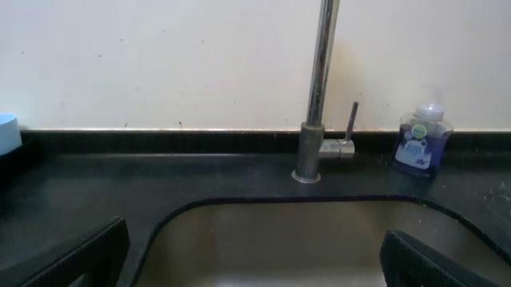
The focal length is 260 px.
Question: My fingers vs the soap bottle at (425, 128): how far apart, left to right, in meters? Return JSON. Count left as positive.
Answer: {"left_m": -0.233}

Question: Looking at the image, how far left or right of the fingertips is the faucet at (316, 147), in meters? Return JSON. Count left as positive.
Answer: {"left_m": -0.069}

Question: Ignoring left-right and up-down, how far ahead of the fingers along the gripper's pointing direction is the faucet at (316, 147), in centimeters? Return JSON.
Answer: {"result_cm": 23.6}

